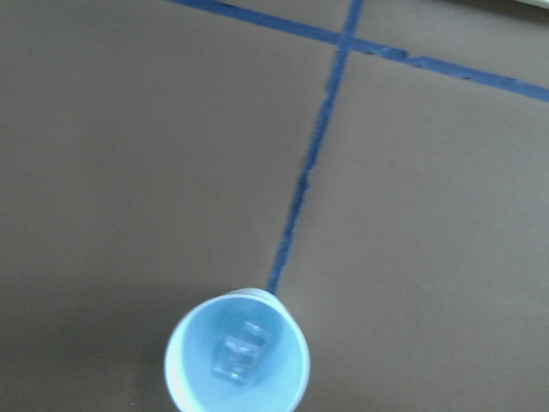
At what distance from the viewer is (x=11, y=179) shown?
30.2 cm

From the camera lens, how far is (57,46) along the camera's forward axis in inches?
12.00

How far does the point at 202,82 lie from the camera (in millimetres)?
303

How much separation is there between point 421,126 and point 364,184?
62mm

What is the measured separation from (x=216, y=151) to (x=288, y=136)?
0.184ft

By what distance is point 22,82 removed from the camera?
304mm

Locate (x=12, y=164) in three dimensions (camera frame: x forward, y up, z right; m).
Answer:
(0.303, 0.031, -0.201)

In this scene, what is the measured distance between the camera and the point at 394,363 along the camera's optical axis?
296 millimetres

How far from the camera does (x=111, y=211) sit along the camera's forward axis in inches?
11.86

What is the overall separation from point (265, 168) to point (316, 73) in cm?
8.2

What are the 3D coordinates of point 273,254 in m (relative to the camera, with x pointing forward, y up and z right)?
(0.299, -0.038, -0.002)

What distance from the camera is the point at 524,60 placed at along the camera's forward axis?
30.1cm

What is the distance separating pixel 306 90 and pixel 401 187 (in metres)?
0.10

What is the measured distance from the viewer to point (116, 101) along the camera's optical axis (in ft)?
1.00

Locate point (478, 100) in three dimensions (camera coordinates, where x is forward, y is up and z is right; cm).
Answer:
(30.1, 7.9, 15.4)

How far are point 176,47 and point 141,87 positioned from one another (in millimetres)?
41

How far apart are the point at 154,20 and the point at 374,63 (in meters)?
0.17

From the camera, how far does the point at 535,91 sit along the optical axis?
300 mm
